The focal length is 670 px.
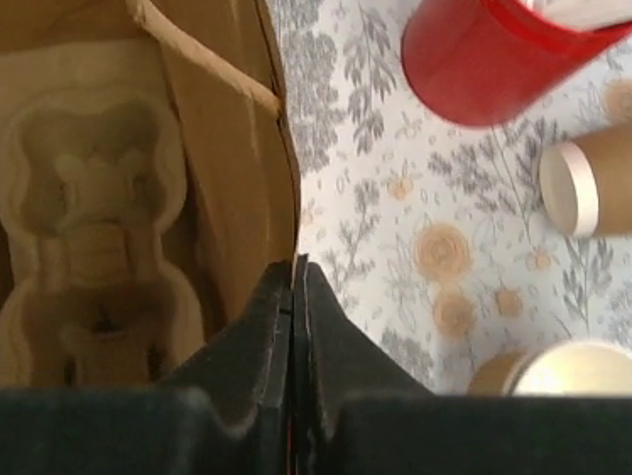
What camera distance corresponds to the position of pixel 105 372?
0.327 meters

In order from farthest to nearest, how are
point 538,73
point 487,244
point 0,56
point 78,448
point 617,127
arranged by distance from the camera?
point 487,244 → point 617,127 → point 538,73 → point 0,56 → point 78,448

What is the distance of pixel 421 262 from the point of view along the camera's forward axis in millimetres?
446

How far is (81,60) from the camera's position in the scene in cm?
33.8

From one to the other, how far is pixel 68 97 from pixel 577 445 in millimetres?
343

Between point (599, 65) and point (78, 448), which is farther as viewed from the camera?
point (599, 65)

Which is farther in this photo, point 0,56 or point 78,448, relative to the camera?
point 0,56

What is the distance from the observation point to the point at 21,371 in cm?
31.2

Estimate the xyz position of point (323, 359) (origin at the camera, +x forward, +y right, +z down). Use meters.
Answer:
(0.092, 0.001, 0.016)

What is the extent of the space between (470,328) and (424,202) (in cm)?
8.9

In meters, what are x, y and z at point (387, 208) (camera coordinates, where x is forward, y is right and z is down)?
(0.448, 0.048, -0.020)

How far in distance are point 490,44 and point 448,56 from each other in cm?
4.5

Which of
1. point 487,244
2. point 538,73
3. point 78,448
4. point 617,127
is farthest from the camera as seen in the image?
point 487,244

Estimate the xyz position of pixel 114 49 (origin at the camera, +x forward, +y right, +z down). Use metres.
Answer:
(0.341, -0.106, -0.099)

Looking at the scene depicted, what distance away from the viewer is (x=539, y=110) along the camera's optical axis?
0.472 meters

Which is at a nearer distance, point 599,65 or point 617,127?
point 617,127

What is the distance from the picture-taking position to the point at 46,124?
333mm

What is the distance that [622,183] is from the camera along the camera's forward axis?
39.9cm

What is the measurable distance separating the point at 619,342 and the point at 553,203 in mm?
105

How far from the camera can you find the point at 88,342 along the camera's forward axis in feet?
1.076

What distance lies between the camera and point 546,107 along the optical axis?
1.552 feet

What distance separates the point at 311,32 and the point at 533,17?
0.182 metres

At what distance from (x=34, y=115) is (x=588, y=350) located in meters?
0.307
